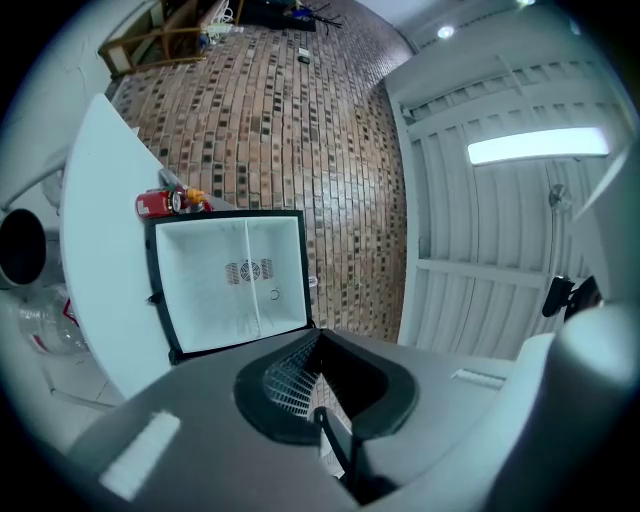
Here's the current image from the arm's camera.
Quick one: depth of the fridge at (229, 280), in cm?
55.1 cm.

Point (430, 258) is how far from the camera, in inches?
60.5 in.

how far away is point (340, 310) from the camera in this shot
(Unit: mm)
1041 mm.

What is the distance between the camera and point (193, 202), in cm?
38.7 cm.

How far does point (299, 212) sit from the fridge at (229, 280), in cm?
39.1 cm.

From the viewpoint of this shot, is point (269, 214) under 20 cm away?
No.

